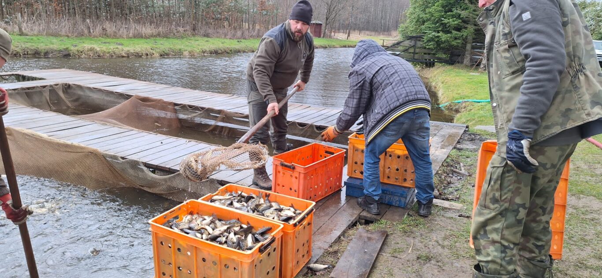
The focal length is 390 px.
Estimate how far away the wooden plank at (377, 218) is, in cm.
350.8
